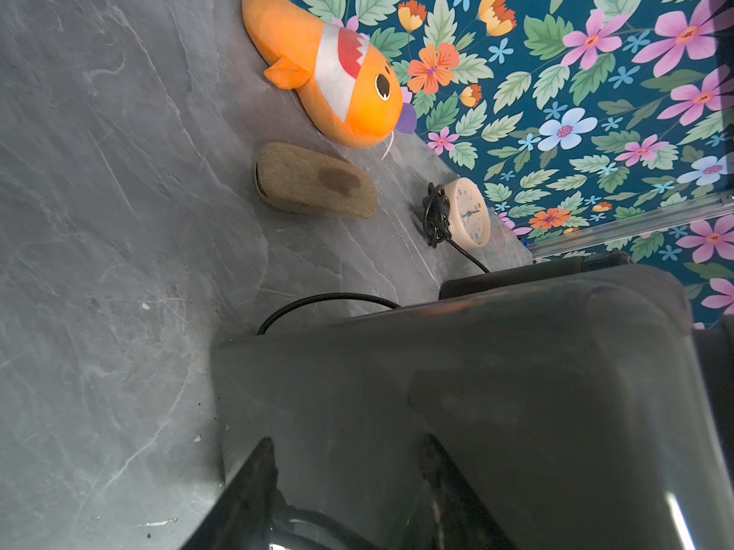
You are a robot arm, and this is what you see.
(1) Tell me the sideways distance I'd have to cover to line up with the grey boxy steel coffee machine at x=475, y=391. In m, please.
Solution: Should be 0.034 m to the right.
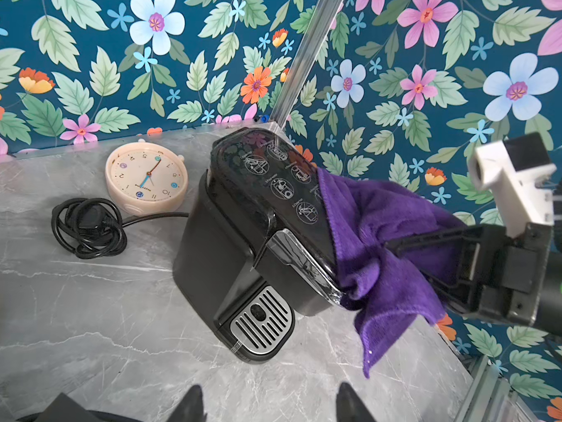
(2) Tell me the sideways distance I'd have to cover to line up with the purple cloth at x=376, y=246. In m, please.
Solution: Should be 0.088 m to the right.
